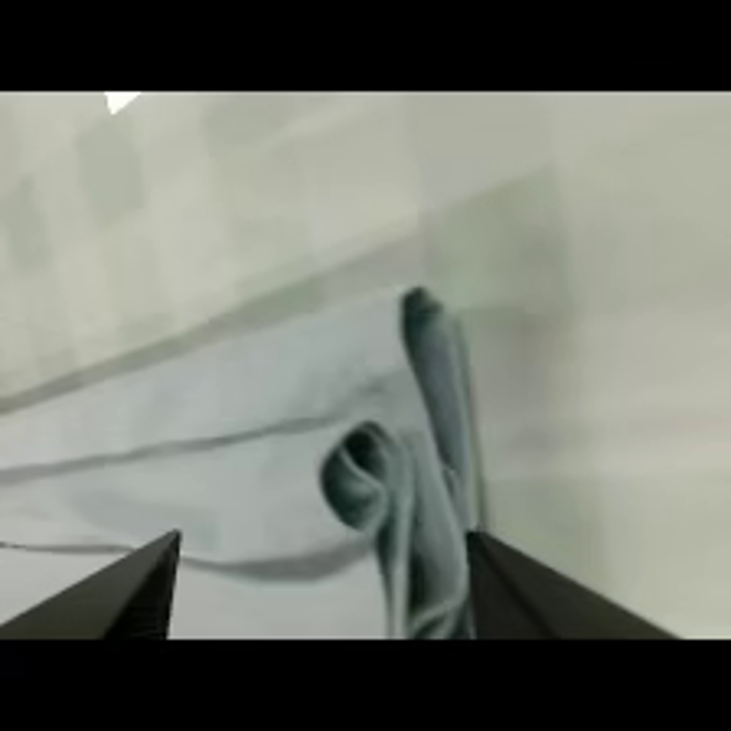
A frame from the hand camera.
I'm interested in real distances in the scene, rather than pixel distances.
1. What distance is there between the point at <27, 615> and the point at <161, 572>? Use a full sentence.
Measured in 3D, the distance from the point at <27, 615> to the point at <161, 572> is 3.9 centimetres.
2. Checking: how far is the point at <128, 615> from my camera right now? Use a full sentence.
The point at <128, 615> lies at roughly 15.5 centimetres from the camera.
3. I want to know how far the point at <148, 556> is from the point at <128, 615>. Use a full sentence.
distance from the point at <148, 556> to the point at <128, 615> is roughly 2.2 centimetres
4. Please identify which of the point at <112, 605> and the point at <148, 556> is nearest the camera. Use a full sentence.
Between the point at <112, 605> and the point at <148, 556>, the one closer to the camera is the point at <112, 605>.
